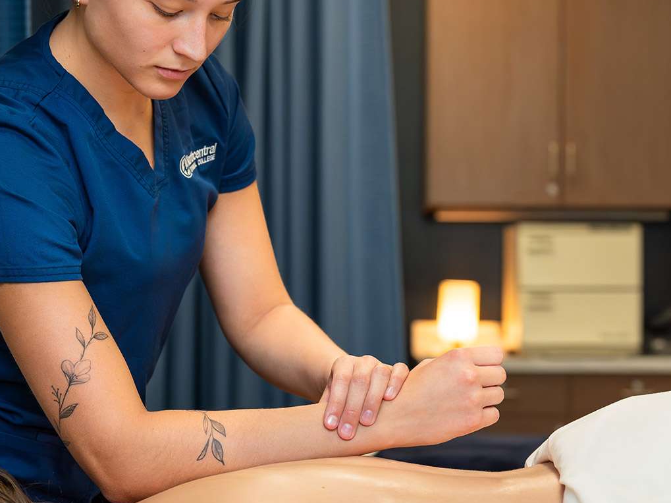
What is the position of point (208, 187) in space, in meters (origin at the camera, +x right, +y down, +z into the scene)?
(-0.18, -0.09, 1.49)

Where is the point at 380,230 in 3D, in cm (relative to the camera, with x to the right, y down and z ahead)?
(12, -6, 281)

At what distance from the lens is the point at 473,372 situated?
1249 mm

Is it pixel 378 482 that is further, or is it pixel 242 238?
pixel 242 238

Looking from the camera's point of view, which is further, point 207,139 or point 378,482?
point 207,139

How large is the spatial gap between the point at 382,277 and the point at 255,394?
45cm

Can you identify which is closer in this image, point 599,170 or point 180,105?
point 180,105

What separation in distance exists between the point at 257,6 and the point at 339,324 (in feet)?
2.87

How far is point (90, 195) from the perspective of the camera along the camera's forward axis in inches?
50.7

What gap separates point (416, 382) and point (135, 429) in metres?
0.33

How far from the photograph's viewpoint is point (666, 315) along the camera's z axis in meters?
3.96

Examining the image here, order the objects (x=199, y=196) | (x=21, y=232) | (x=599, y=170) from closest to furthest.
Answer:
1. (x=21, y=232)
2. (x=199, y=196)
3. (x=599, y=170)

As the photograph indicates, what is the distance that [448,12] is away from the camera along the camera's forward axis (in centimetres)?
383

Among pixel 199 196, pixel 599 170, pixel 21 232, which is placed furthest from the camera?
pixel 599 170

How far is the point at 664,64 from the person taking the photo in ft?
12.6

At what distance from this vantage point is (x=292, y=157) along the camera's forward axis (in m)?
2.83

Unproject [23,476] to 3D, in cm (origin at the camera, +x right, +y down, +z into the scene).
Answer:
(-40, 29, 135)

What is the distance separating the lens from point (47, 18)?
2438 mm

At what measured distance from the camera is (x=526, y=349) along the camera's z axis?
3.86 m

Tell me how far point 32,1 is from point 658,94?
235 centimetres

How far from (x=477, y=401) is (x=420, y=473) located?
0.35ft

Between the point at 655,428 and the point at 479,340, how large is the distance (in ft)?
8.59

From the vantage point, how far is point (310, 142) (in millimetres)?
2868
